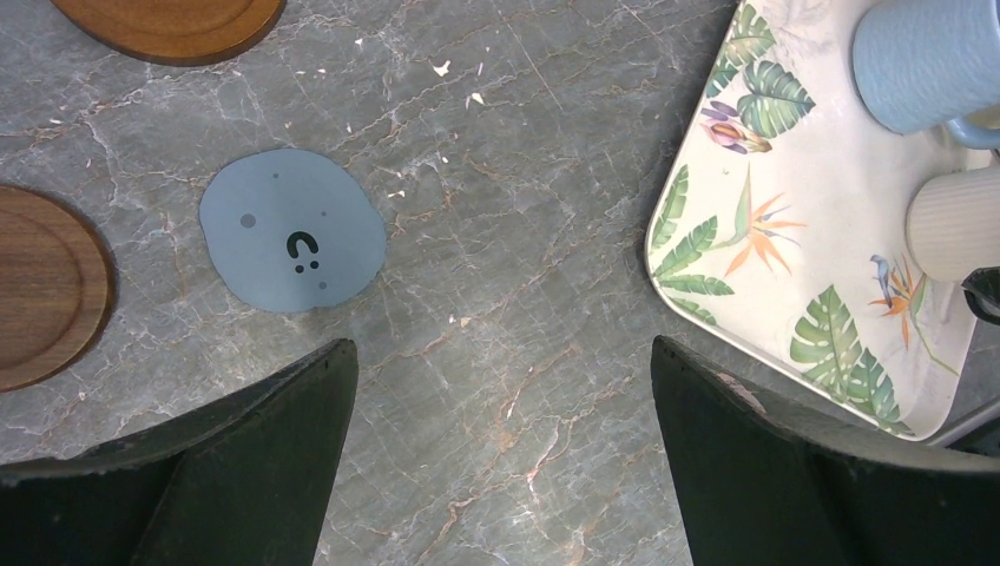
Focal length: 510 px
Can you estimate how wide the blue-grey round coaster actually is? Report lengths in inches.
about 3.2 inches
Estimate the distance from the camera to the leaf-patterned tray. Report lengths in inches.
about 14.1 inches
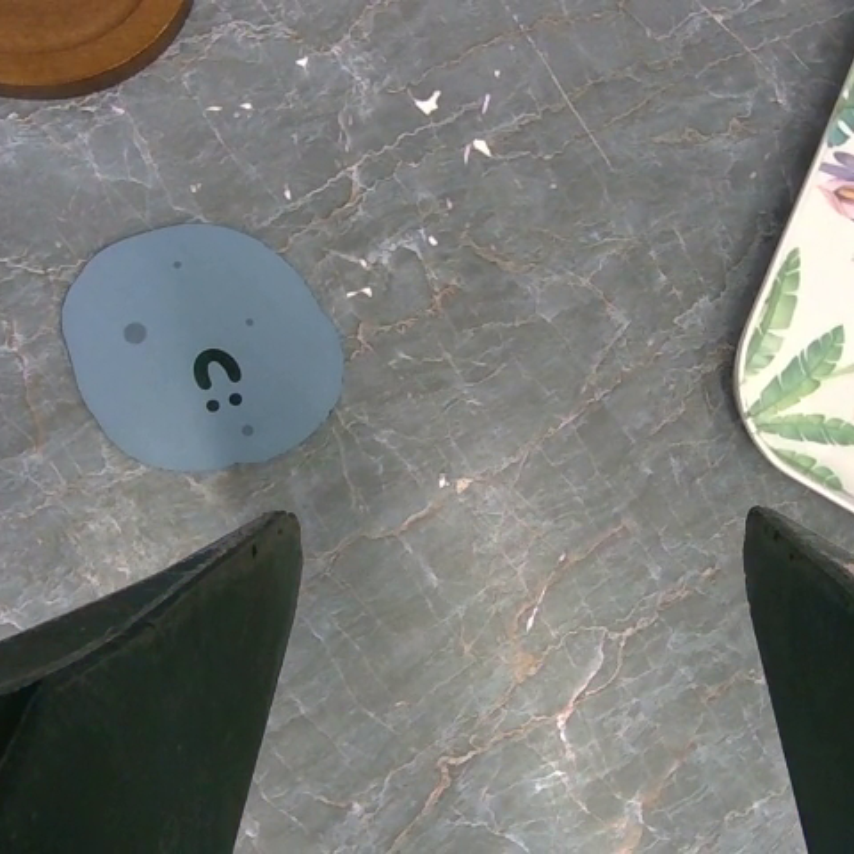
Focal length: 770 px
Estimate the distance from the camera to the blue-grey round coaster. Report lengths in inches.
about 10.1 inches
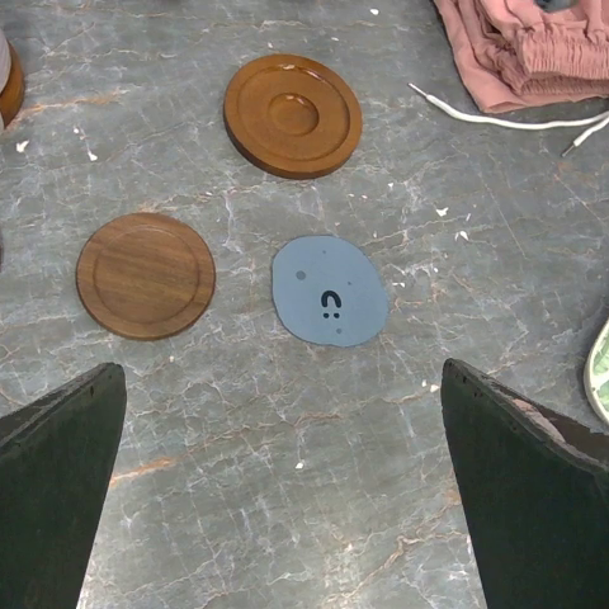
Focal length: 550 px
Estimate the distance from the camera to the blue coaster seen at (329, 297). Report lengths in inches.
about 15.3 inches
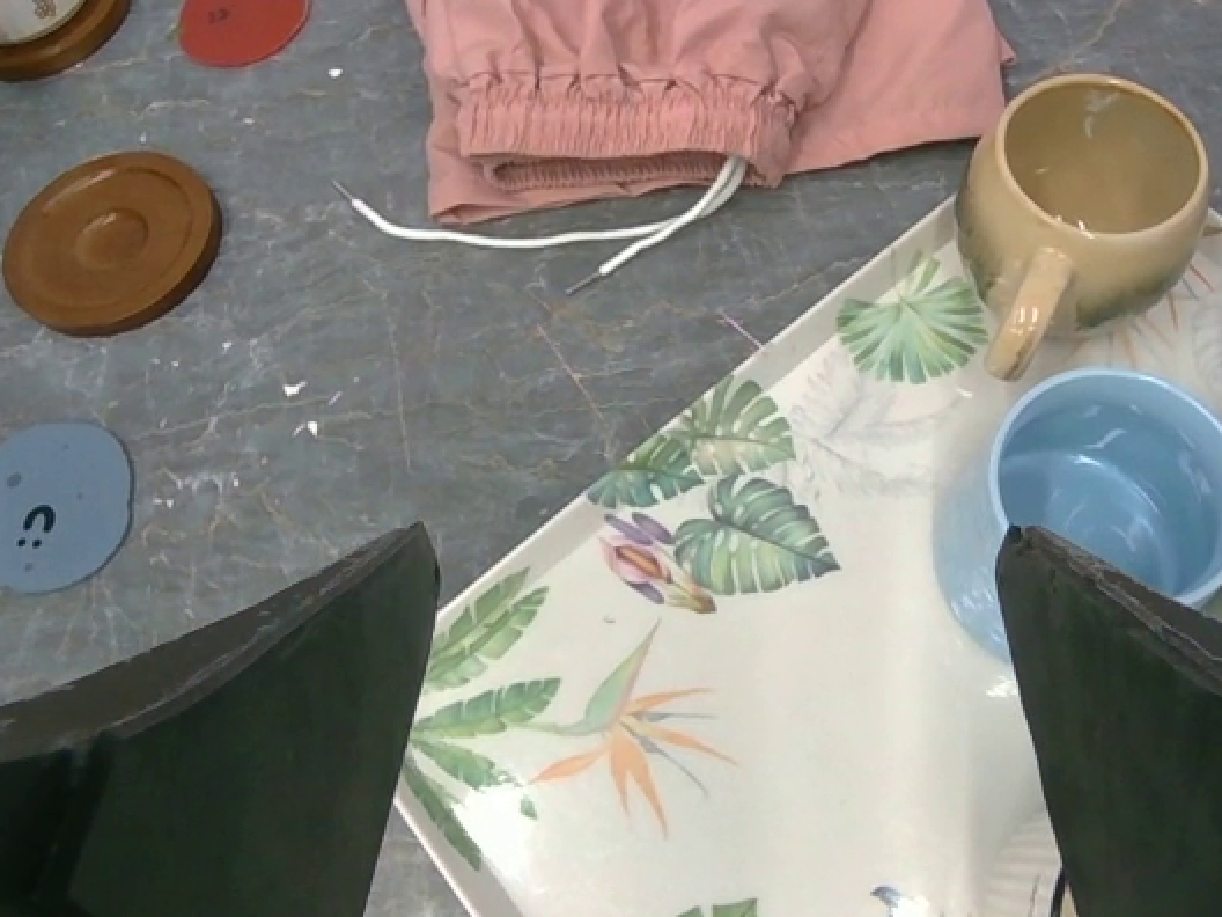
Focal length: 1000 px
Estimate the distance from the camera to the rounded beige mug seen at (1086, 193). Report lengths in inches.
about 17.7 inches
